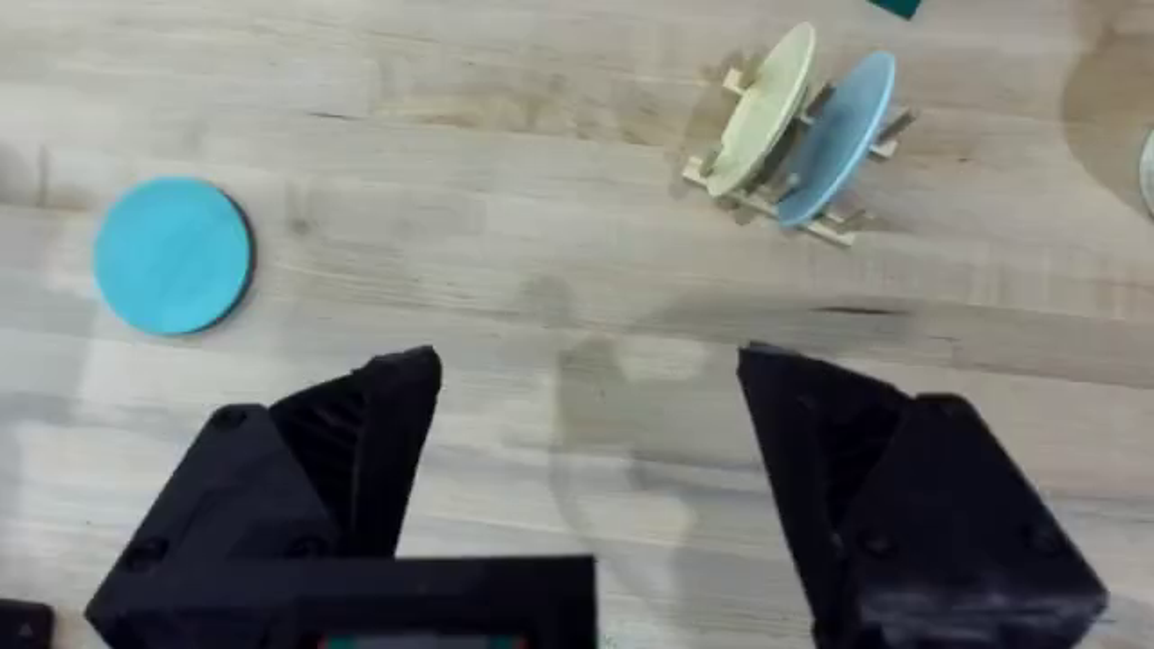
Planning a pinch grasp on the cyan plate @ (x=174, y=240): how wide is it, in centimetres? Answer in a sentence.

To grasp the cyan plate @ (x=174, y=240), the gripper must open about 11.9cm.

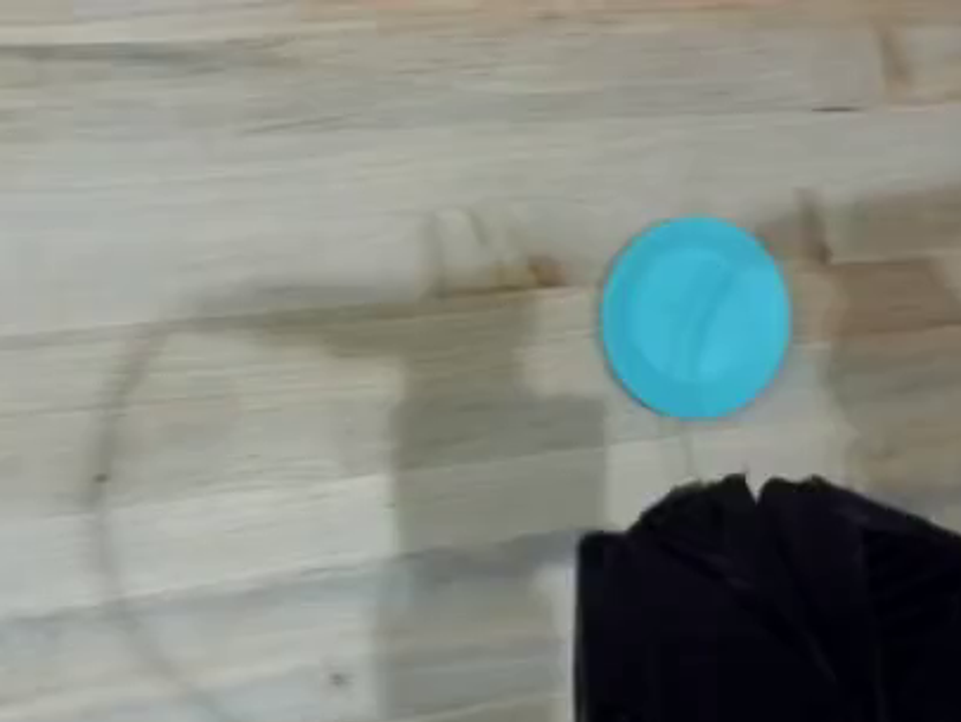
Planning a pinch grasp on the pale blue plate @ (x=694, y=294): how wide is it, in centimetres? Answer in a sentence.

To grasp the pale blue plate @ (x=694, y=294), the gripper must open about 11.3cm.

